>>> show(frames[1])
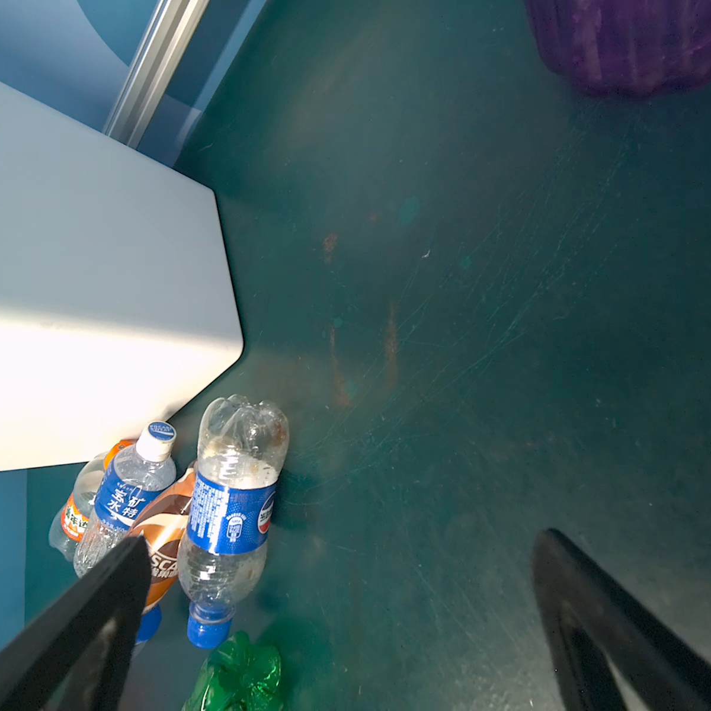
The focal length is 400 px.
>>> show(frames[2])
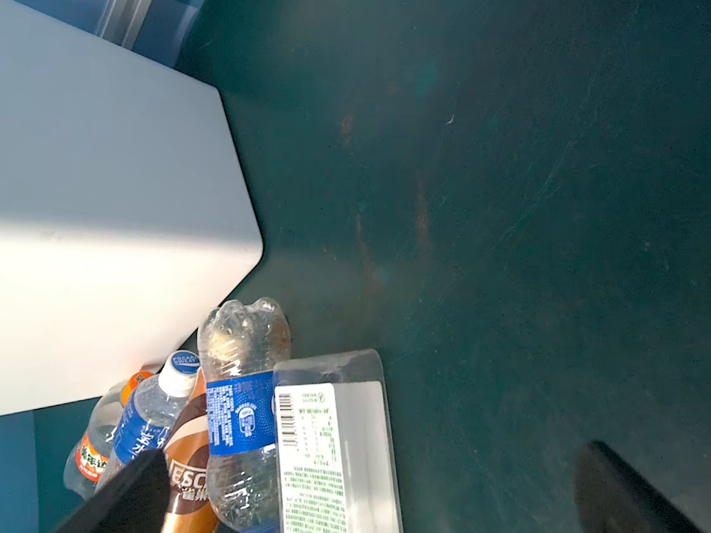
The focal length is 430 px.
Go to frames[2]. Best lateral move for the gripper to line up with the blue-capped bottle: left.
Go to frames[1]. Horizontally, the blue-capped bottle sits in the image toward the left.
